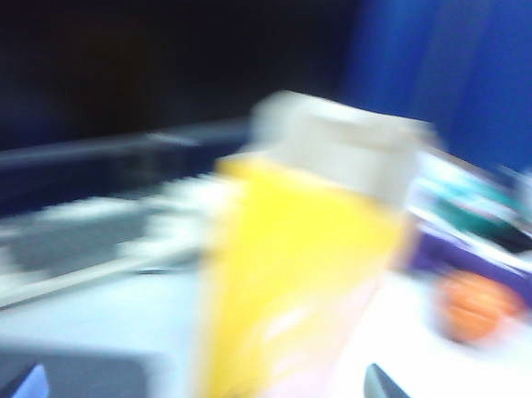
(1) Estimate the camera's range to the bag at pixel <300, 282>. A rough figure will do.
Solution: I'd estimate 230mm.
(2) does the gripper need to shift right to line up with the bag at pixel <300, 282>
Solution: yes
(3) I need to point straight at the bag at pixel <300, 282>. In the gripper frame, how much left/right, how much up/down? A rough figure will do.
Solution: It's 40mm right and 72mm down in the gripper's frame.
